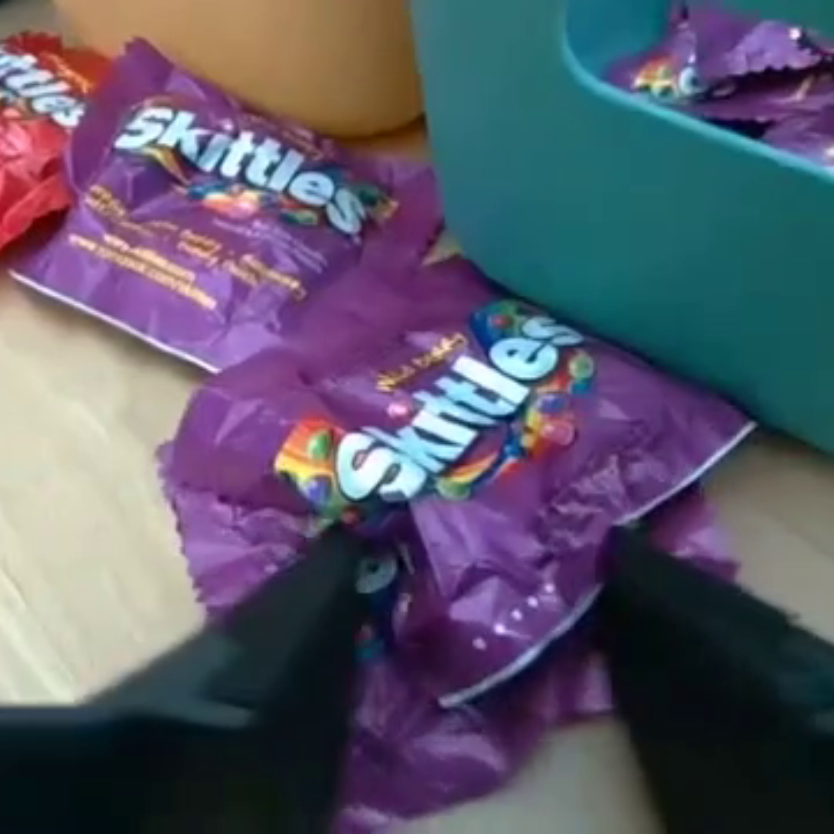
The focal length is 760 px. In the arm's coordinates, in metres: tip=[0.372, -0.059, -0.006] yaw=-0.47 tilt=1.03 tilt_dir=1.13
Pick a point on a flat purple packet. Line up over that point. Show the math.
Flat purple packet: at (455, 441)
Spot straight below the gripper: (486, 550)
Offset right in the image ≈ -0.004 m
Offset up in the image ≈ 0.014 m
Image right, in the arm's axes = (cos(yaw), sin(yaw)) = (cos(-0.47), sin(-0.47)) = (0.892, -0.453)
Image up, in the arm's axes = (-sin(yaw), cos(yaw)) = (0.453, 0.892)
Move = offset right × image right + offset up × image up = -0.004 × (0.892, -0.453) + 0.014 × (0.453, 0.892) = (0.003, 0.014) m
New position = tip + move = (0.372, -0.059) + (0.003, 0.014) = (0.375, -0.045) m
Length of the move = √(0.003² + 0.014²) = 0.014 m
Lined up to begin with (within 0.02 m)? 0.014 < 0.02, so yes
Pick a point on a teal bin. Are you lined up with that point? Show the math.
Teal bin: at (779, 302)
Spot straight below the gripper: (486, 550)
Offset right in the image ≈ 0.044 m
Offset up in the image ≈ 0.027 m
Image right, in the arm's axes = (cos(yaw), sin(yaw)) = (cos(-0.47), sin(-0.47)) = (0.892, -0.453)
Image up, in the arm's axes = (-sin(yaw), cos(yaw)) = (0.453, 0.892)
Move = offset right × image right + offset up × image up = 0.044 × (0.892, -0.453) + 0.027 × (0.453, 0.892) = (0.051, 0.004) m
New position = tip + move = (0.372, -0.059) + (0.051, 0.004) = (0.423, -0.055) m
Length of the move = √(0.051² + 0.004²) = 0.051 m
Lined up (within 0.02 m)? 0.051 ≥ 0.02, so no
